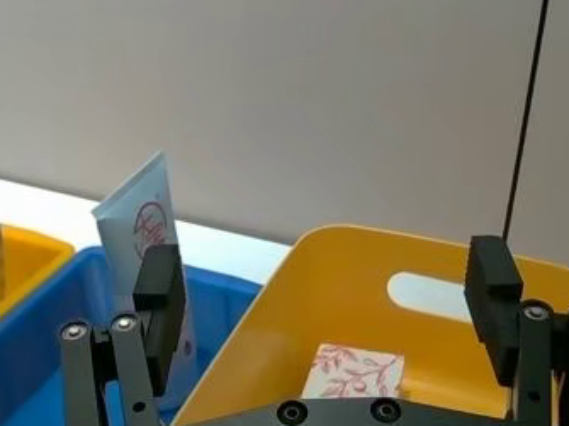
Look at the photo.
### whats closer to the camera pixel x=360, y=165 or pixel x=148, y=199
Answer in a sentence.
Pixel x=148, y=199 is nearer.

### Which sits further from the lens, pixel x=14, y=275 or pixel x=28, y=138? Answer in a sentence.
It would be pixel x=28, y=138.

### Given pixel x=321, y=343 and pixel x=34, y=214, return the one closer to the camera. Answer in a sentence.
Pixel x=321, y=343 is closer to the camera.

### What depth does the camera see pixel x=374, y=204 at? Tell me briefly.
24.3 inches.

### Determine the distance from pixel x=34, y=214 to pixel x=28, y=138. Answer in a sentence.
I'd say 3.5 inches.

